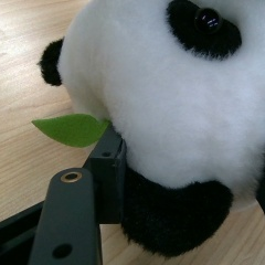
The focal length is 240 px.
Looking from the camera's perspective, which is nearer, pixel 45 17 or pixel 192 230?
pixel 192 230

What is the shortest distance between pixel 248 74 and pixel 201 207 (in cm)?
4.5

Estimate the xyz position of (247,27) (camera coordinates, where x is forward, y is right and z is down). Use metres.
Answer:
(0.067, 0.034, -0.031)

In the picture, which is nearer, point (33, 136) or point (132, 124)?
point (132, 124)

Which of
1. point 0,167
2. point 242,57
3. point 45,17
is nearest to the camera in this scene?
point 242,57

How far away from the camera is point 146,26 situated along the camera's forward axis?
6.7cm

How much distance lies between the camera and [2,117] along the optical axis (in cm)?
16.8

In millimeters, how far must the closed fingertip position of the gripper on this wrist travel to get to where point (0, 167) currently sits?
108

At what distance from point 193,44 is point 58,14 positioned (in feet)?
0.730

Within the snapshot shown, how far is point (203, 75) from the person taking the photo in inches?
2.58

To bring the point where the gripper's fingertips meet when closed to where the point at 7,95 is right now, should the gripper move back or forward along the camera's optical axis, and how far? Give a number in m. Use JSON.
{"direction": "forward", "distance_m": 0.071}

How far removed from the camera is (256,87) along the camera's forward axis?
0.213 feet

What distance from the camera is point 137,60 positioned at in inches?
2.72

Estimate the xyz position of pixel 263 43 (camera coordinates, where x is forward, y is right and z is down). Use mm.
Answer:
(65, 38, -26)

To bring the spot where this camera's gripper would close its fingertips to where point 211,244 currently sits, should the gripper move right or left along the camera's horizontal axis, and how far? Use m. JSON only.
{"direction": "right", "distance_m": 0.020}

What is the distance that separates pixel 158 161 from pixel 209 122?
21 millimetres

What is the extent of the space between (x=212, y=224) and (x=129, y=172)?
0.034m

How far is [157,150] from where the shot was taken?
76mm

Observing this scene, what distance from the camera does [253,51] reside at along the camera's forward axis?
65 millimetres

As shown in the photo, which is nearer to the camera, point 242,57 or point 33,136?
point 242,57

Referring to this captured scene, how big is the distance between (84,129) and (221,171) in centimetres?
6.4

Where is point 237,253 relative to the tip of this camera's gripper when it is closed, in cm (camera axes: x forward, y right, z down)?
(1.7, 3.4, 6.5)

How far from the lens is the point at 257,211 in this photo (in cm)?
14.1

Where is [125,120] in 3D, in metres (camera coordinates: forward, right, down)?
(0.078, -0.002, -0.004)

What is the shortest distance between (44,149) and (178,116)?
4.37 inches

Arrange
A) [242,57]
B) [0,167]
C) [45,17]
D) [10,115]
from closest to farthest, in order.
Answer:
1. [242,57]
2. [0,167]
3. [10,115]
4. [45,17]

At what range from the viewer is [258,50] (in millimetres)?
65
